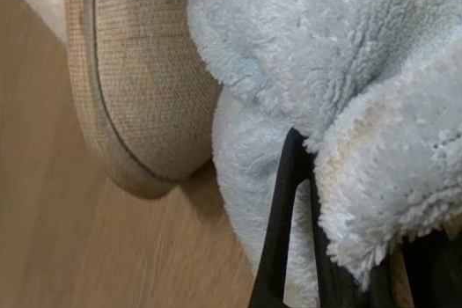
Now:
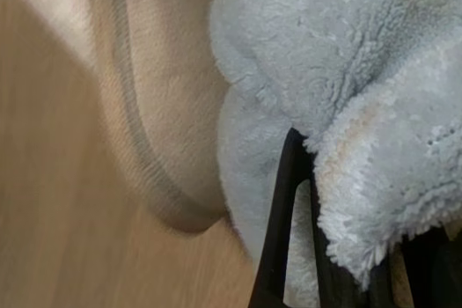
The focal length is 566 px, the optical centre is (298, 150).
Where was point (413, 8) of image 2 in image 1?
moved
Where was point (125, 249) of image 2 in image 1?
[93, 220]
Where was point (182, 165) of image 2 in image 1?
[142, 136]
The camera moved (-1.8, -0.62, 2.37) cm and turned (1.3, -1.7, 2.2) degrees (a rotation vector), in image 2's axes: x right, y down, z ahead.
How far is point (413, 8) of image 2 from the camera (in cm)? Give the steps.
Match in image 1: it moved, so can't triangulate
Depth by eye ≈ 9.9 cm
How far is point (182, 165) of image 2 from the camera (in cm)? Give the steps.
Match in image 1: (142, 136)
Lens distortion: small
Without the rotation = (142, 136) rotated by (-1.3, 1.7, -2.2) degrees = (160, 155)
Parallax in x = 160 − 182 = -22 px
Pixels from centre = 160 − 298 = -138 px
Depth = (focal length × move right − pixels from centre × move ahead) / parallax = (566 × (-1.8) − (-138) × 2.37) / (-22) = (-1018.8 − (-327.06)) / (-22) = -691.74 / (-22) = 31.4 cm
